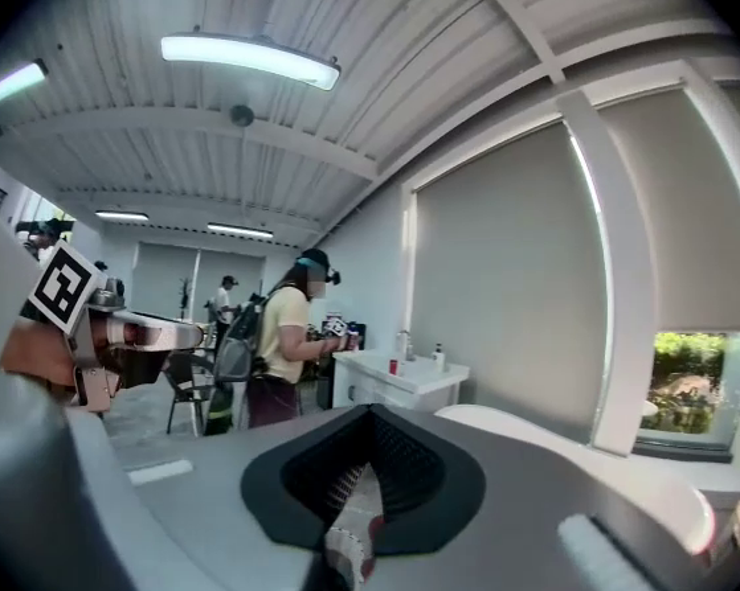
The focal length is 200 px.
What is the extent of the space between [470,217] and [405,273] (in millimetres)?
801

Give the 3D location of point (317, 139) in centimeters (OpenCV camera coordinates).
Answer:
(-55.4, -165.2, 179.8)

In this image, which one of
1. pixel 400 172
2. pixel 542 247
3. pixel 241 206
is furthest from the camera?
pixel 241 206

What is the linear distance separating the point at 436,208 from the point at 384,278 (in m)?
0.91

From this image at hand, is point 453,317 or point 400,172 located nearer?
point 453,317

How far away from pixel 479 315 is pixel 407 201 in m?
1.46

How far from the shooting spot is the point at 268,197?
2.98 metres

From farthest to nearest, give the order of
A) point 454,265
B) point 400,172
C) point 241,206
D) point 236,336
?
point 241,206, point 400,172, point 454,265, point 236,336

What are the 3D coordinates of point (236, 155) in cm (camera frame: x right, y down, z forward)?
(-164.1, -175.5, 194.1)

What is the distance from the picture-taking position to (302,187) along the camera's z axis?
273.0 cm

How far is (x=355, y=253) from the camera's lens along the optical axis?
9.506ft

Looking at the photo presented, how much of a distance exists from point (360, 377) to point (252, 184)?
10.095 feet

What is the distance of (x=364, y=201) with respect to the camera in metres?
2.90

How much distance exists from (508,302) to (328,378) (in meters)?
1.94

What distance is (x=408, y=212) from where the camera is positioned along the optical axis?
2.10m

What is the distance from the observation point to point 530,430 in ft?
2.41

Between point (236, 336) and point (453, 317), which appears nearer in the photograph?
point (236, 336)

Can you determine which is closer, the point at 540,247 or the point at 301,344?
the point at 301,344

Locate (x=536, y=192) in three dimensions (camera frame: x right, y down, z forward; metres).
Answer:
(1.143, -0.729, 1.069)

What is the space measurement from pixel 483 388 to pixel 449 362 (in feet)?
1.12

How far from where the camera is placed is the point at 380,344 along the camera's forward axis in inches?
81.74

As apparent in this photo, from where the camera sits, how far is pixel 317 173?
2443 millimetres

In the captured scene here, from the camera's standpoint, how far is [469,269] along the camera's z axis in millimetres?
1490
